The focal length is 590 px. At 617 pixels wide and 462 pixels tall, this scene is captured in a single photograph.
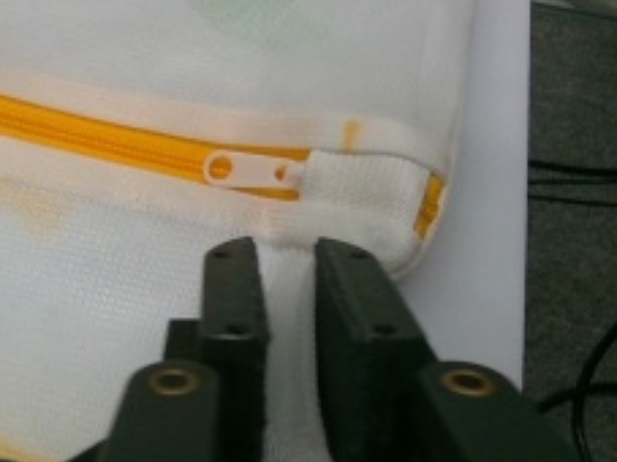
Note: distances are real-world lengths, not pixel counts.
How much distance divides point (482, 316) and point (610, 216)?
2.971ft

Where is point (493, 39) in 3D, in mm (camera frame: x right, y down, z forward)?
(50, -53, 173)

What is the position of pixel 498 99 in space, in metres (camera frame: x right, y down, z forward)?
(0.048, -0.034, 0.160)

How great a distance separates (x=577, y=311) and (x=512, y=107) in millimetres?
758

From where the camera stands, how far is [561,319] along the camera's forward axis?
0.829 m

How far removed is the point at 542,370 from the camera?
0.789 m

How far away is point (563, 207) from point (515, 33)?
819 mm

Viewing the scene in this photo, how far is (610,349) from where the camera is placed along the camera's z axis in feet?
2.672

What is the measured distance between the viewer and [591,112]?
1.032 metres

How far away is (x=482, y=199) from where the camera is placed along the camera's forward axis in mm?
124

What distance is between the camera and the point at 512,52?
0.170 meters

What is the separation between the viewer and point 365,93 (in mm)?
159

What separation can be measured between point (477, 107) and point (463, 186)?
0.128 ft

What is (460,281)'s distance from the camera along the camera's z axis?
0.379ft

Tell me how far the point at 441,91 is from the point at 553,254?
0.789m

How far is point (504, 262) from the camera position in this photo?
13.0 cm

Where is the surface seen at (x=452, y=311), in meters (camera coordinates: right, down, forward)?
(0.028, 0.016, 0.122)
